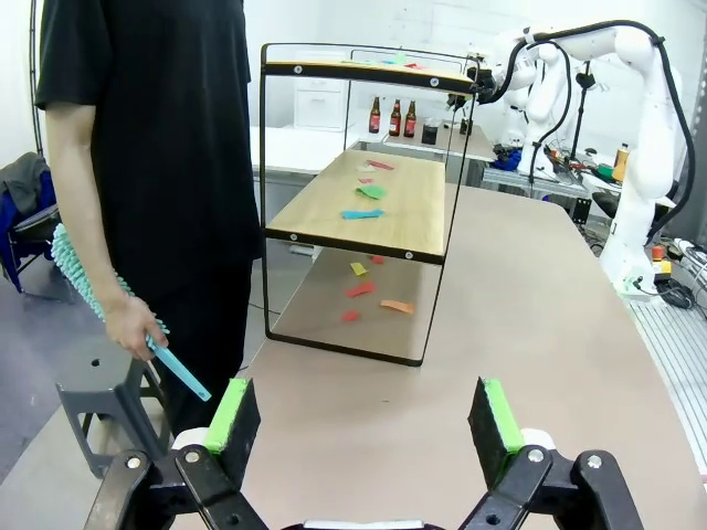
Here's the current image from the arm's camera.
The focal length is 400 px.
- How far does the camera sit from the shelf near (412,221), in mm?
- approx. 483 millimeters
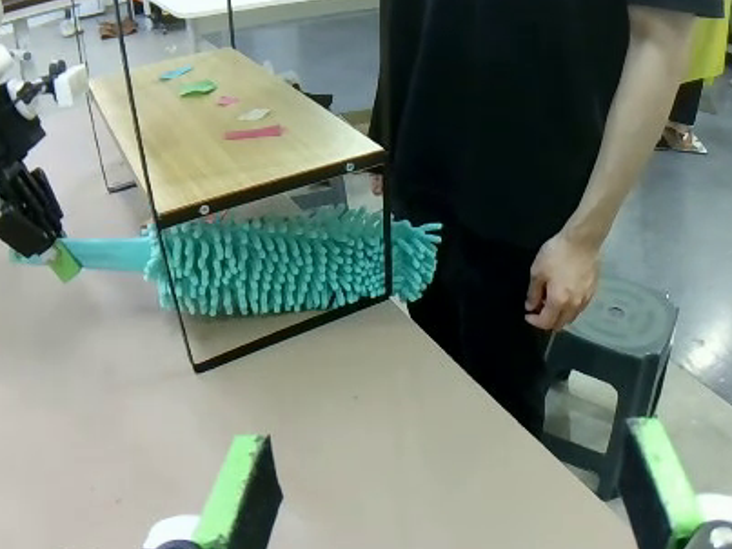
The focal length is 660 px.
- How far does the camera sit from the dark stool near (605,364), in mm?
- approx. 1249 millimeters
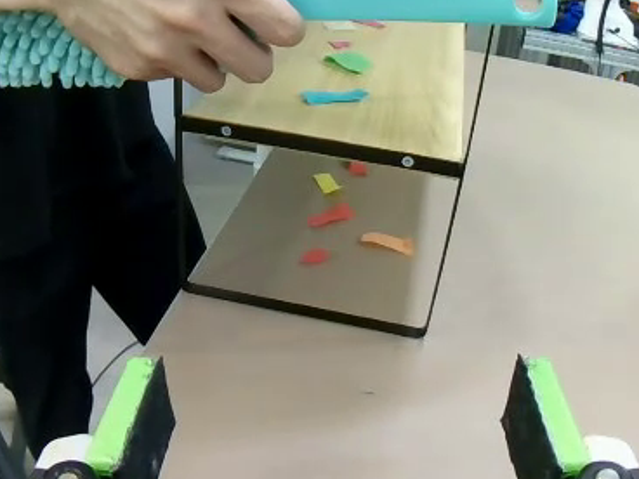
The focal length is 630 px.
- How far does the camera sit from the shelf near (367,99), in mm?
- approx. 482 millimeters
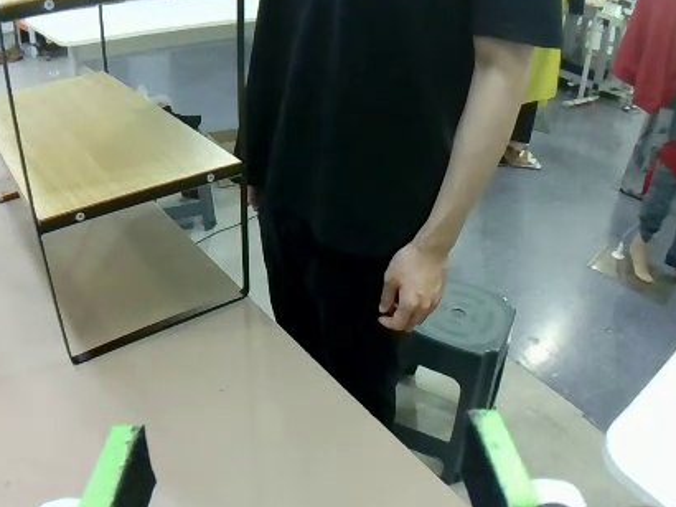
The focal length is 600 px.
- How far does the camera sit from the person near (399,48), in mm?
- approx. 627 millimeters
